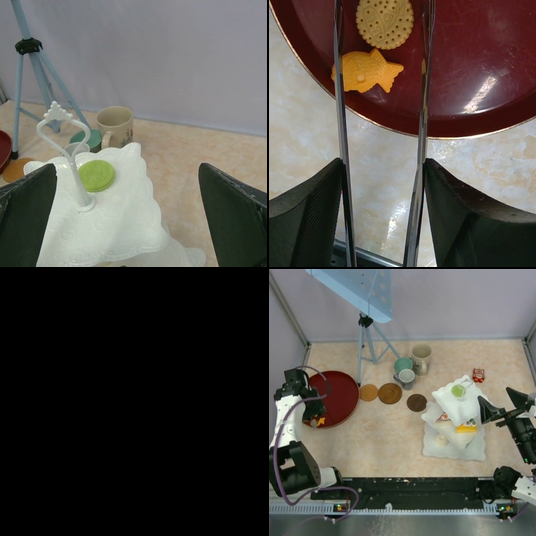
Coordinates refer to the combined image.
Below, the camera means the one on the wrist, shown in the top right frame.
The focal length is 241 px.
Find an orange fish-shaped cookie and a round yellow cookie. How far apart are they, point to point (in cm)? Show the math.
Orange fish-shaped cookie: at (366, 71), depth: about 21.1 cm
Round yellow cookie: at (384, 22), depth: about 19.7 cm
Gap in the image plane: about 4.0 cm
Depth gap = 21.1 - 19.7 = 1.4 cm
Distance = sqrt(gap in the image plane^2 + depth gap^2) = sqrt(4.0^2 + 1.4^2) = 4.2 cm
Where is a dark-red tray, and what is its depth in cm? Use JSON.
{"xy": [506, 66], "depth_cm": 22.1}
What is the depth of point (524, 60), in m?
0.22
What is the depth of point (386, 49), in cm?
21.8
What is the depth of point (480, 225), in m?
0.06
